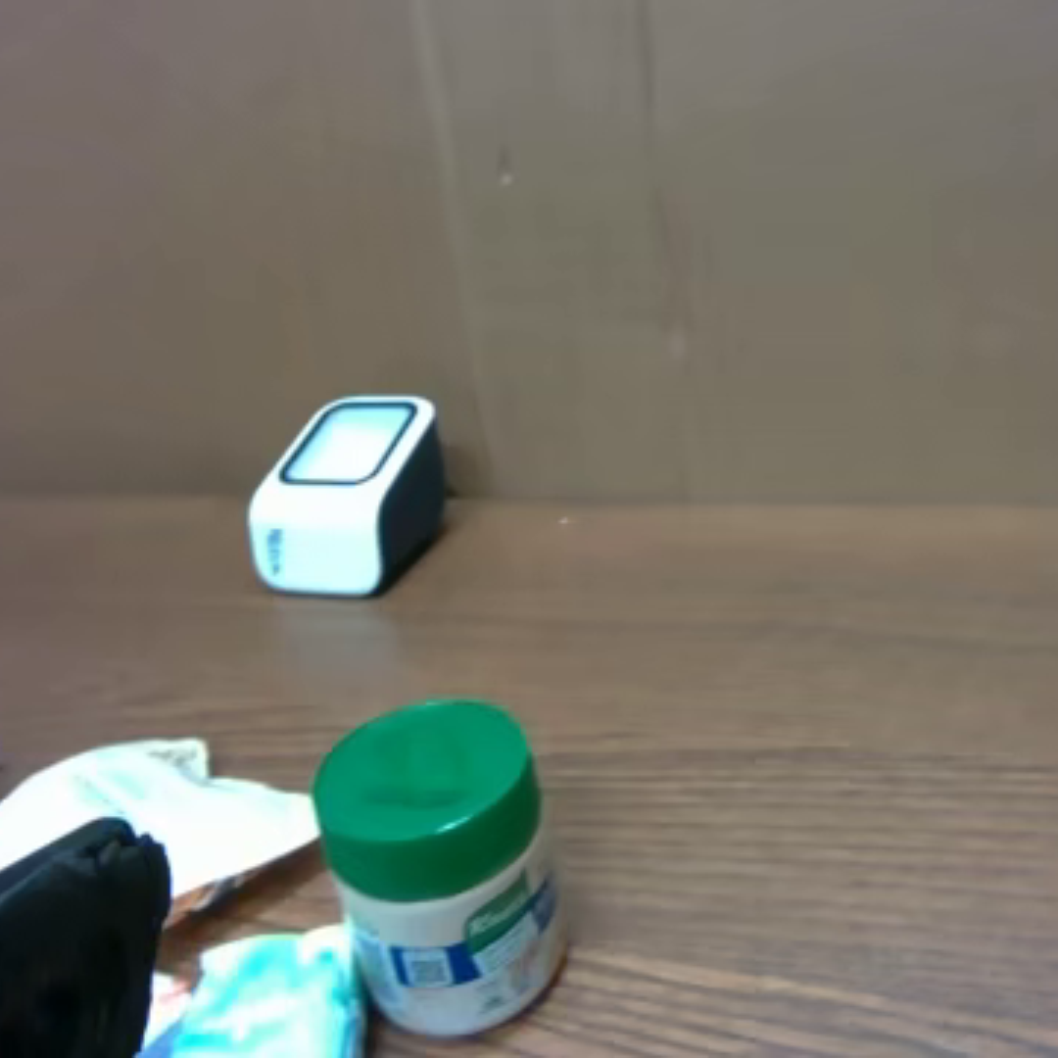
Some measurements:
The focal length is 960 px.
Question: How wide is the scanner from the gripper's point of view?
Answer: Looks like 4.7 inches.

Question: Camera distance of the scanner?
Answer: 22.0 inches or so.

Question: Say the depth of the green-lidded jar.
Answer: I'd estimate 10.4 inches.

